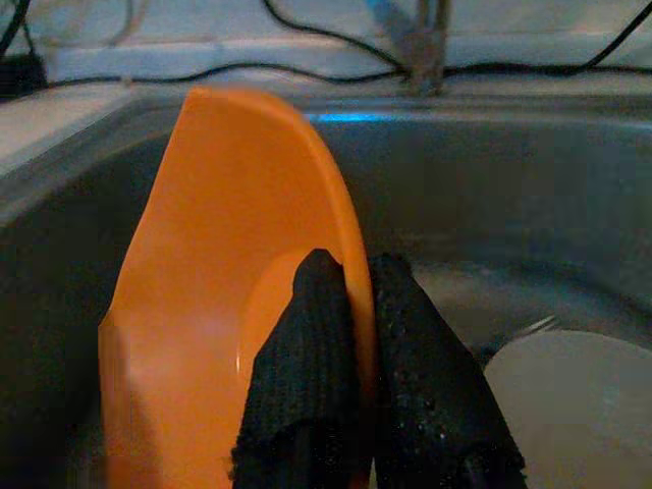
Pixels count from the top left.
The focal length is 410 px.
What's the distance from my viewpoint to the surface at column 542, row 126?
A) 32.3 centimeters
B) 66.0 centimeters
A
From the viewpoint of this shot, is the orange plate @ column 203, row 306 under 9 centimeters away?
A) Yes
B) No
B
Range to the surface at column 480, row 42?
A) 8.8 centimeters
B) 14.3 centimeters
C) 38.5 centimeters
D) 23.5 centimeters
C
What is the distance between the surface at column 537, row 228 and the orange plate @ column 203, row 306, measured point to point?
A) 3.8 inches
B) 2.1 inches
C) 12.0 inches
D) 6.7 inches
C
